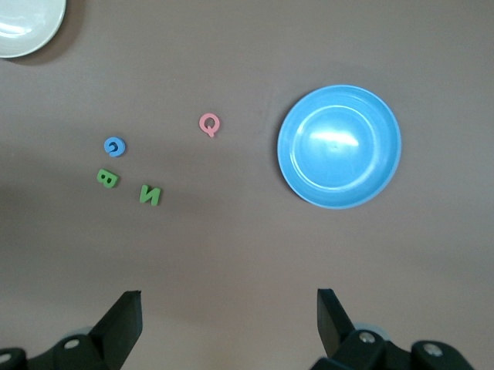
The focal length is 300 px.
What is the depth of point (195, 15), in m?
0.47
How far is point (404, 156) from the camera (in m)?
0.50
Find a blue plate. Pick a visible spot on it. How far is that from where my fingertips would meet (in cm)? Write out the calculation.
Where the fingertips would meet: pixel (229, 294), depth ≈ 16.4 cm
Blue plate: pixel (340, 139), depth ≈ 49.2 cm
Ahead = object depth − fingertip depth = 49.2 − 16.4 = 32.8 cm
Right of the fingertips ≈ 16.2 cm
Down from the fingertips ≈ -13.7 cm
Total distance = √(ahead² + right² + down²) = √(32.8² + 16.2² + (-13.7)²) = 39.1 cm
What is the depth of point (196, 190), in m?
0.51
